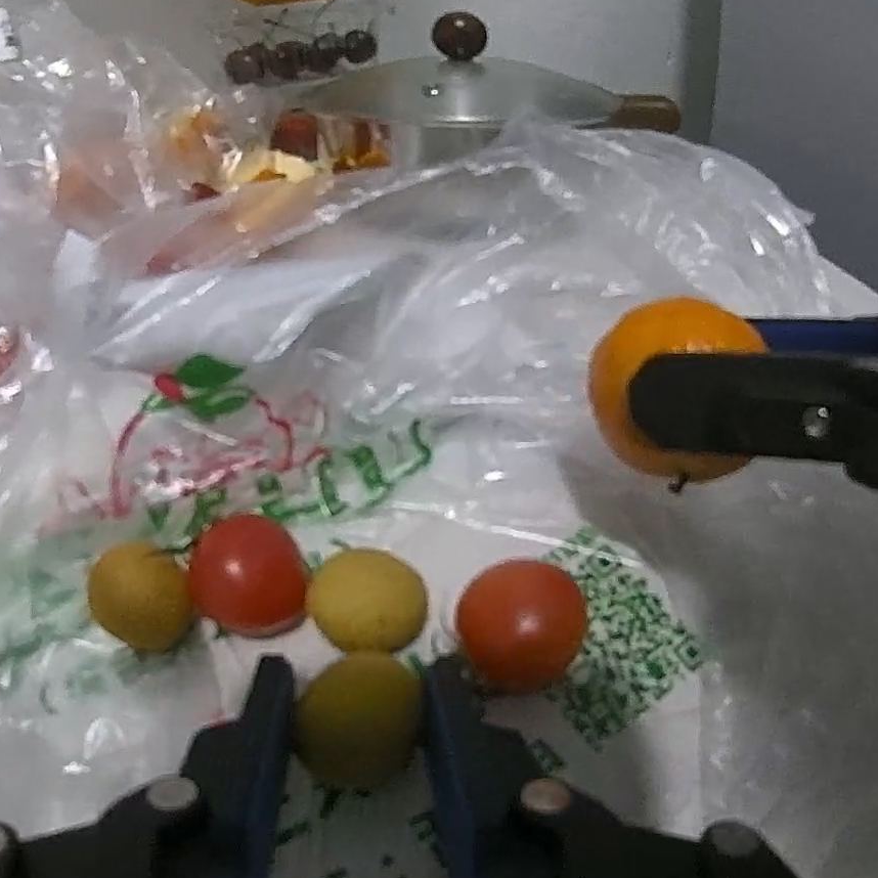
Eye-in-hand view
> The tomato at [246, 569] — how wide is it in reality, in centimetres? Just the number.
2.7
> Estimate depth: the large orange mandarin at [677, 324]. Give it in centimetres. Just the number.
11.3
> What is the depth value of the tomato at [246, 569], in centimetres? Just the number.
13.7
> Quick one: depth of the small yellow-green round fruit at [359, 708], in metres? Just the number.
0.112
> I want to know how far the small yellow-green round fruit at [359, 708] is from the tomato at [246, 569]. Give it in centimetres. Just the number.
4.3
